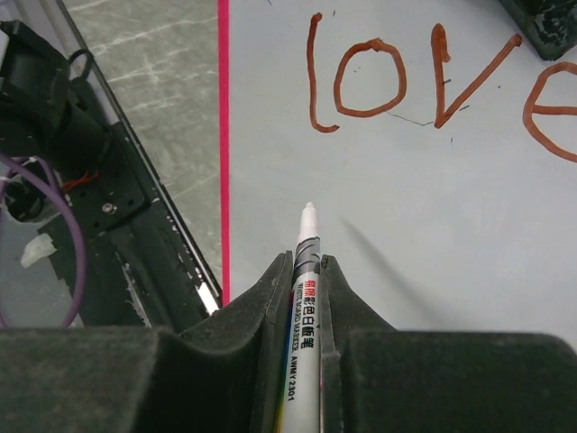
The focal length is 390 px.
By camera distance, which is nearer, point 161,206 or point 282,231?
point 282,231

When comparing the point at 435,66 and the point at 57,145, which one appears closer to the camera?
the point at 435,66

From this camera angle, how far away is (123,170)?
427 mm

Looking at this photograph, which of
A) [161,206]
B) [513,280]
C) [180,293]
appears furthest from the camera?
[161,206]

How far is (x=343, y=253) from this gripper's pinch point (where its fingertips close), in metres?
0.085

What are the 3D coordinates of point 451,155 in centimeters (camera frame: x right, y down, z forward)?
(7.5, -2.8, 17.4)

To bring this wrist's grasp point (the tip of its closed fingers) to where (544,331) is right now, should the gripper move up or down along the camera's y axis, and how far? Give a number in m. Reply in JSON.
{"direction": "down", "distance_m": 0.044}

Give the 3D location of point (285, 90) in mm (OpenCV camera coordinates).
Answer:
(-1, -62, 192)

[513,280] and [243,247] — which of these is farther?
[243,247]

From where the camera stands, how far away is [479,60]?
0.150 m

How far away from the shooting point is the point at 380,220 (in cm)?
20.8

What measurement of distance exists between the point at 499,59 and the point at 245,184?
0.477ft

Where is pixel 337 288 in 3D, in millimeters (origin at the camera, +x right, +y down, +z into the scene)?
(14, 20, 108)

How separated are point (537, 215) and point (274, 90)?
13.9 centimetres

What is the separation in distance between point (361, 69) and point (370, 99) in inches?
0.56

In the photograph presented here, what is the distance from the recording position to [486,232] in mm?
186

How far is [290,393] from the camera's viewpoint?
0.298ft

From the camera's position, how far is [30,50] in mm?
325

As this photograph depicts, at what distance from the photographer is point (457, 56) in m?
0.153

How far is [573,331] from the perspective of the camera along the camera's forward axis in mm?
193

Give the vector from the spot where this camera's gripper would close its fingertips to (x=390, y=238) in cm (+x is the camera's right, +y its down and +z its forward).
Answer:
(4.9, -0.6, 6.2)

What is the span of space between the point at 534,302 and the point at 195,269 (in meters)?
0.288

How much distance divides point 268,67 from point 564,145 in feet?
0.449

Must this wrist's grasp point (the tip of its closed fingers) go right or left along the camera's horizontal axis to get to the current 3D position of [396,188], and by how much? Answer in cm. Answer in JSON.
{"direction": "right", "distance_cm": 4.7}

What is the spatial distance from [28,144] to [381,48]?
0.320 m

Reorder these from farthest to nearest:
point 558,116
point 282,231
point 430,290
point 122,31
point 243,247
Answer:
1. point 122,31
2. point 243,247
3. point 282,231
4. point 430,290
5. point 558,116

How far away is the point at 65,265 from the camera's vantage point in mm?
407
